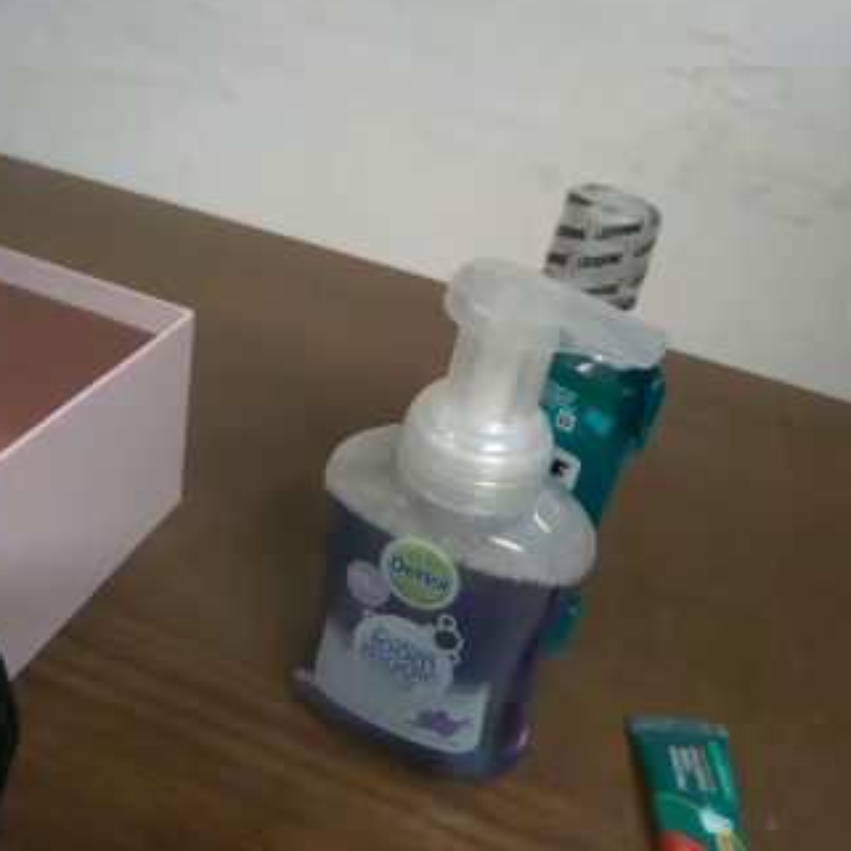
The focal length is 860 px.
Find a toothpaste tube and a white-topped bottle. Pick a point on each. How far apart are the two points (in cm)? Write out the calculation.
Toothpaste tube: at (677, 743), depth ≈ 29.9 cm
White-topped bottle: at (459, 544), depth ≈ 23.1 cm
Difference across the image ≈ 11.5 cm
Depth difference = 29.9 - 23.1 = 6.8 cm
Total distance = sqrt(difference across the image^2 + depth difference^2) = sqrt(11.5^2 + 6.8^2) = 13.4 cm
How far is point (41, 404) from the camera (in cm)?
36.8
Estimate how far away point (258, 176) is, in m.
0.640
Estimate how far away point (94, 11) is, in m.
0.615
